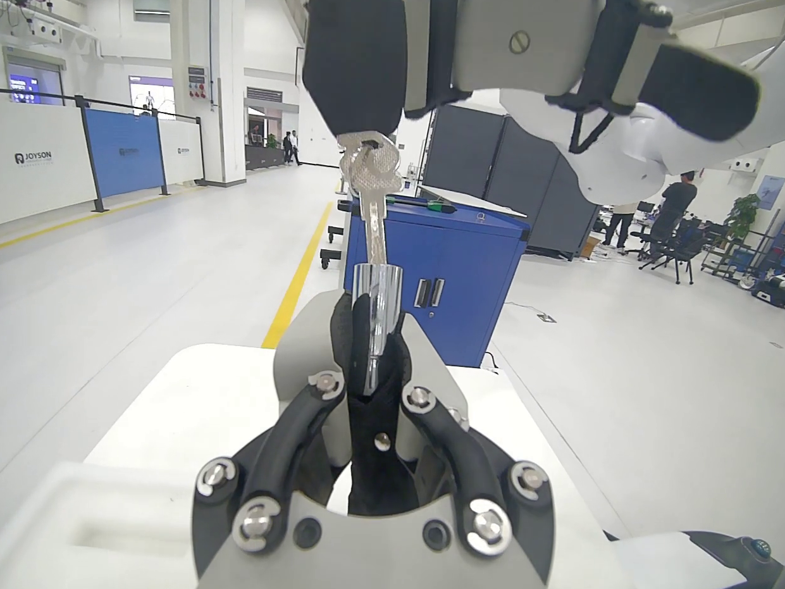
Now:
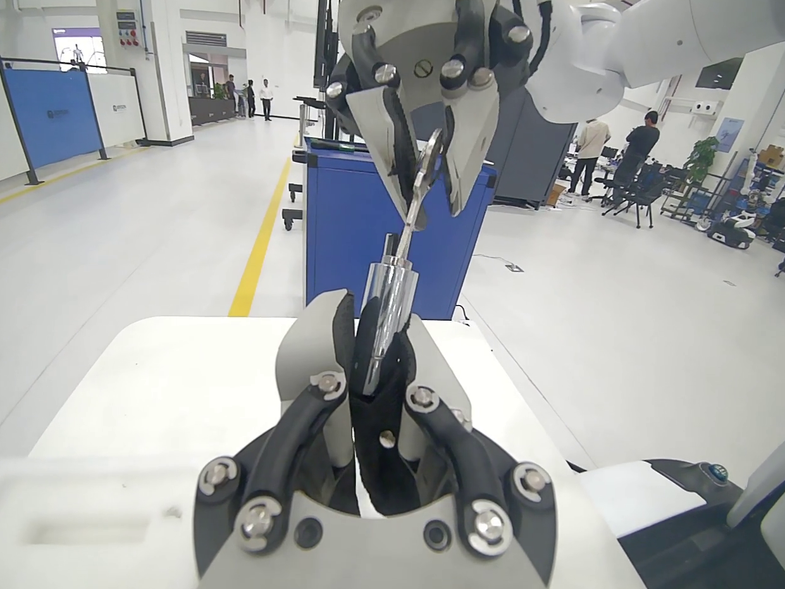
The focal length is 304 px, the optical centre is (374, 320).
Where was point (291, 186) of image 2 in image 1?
[331, 229]
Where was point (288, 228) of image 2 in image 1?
[324, 267]
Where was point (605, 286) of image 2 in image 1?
[643, 342]
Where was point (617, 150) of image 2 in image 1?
[653, 205]
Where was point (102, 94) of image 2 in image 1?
[169, 138]
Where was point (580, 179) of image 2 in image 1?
[615, 233]
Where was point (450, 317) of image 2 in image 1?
[478, 364]
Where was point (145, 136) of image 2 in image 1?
[203, 177]
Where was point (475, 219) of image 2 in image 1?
[509, 268]
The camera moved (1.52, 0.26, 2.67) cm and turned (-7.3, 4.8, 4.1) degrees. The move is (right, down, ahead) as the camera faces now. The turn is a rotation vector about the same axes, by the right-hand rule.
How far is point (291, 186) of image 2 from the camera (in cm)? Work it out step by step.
In image 1: (331, 229)
Lens distortion: small
Corrected for the turn = (331, 229) rotated by (7.3, -4.8, -4.1) degrees = (294, 187)
Disparity in x = 294 − 291 = 3 px, too small to triangulate
Depth ≈ 322.3 cm
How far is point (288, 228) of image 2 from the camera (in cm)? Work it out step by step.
In image 1: (324, 267)
Lens distortion: small
Corrected for the turn = (324, 267) rotated by (7.3, -4.8, -4.1) degrees = (290, 229)
Disparity in x = 290 − 288 = 2 px, too small to triangulate
Depth ≈ 251.1 cm
